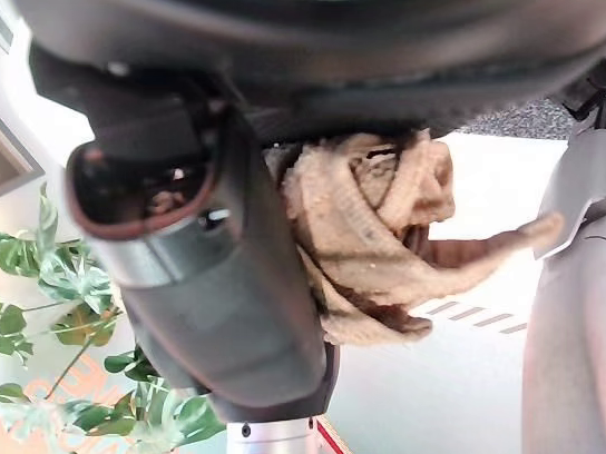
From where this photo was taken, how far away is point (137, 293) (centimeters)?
The depth of point (137, 293) is 6.9 centimeters.

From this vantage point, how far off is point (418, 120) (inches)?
The z-distance from the camera to point (418, 120) is 2.6 inches.

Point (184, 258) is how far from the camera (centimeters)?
The camera sees point (184, 258) at a depth of 6.2 centimeters.

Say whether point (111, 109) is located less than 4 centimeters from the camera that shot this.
no

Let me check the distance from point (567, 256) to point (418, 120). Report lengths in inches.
Between point (567, 256) and point (418, 120), the distance is 9.4 inches.

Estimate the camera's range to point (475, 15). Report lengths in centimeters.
Looking through the camera, point (475, 15) is about 4.2 centimeters away.

